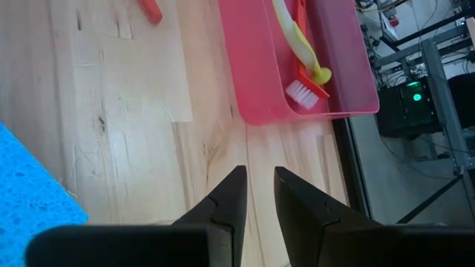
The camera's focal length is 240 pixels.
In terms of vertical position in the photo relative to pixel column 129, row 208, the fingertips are further up.
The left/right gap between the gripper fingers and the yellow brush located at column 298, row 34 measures 6.0 cm right.
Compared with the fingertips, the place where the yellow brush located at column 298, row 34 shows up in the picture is higher.
